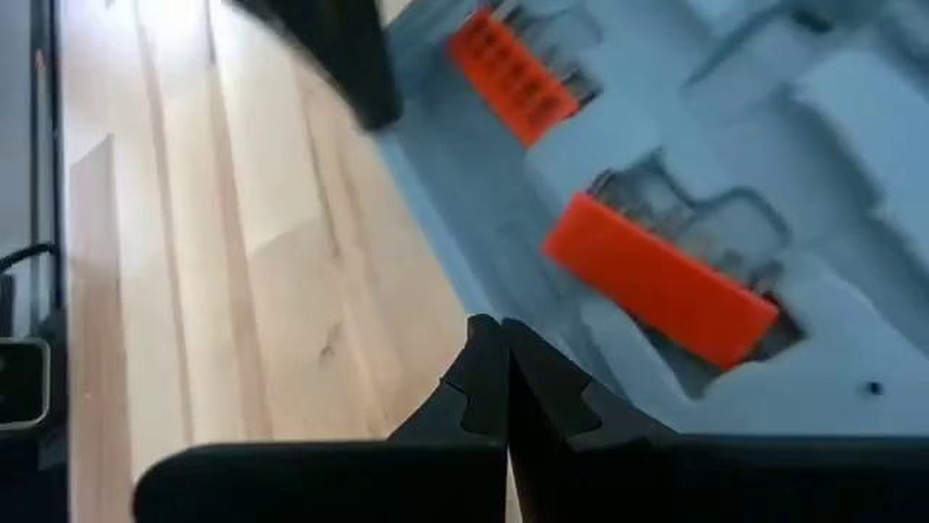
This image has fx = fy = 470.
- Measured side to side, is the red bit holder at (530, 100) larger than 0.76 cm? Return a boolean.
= True
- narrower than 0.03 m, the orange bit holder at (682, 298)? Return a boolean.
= True
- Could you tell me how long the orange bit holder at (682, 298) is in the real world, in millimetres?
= 49
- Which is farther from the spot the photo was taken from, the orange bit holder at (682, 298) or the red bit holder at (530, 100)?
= red bit holder
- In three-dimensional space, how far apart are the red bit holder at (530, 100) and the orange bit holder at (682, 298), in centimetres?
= 6.6
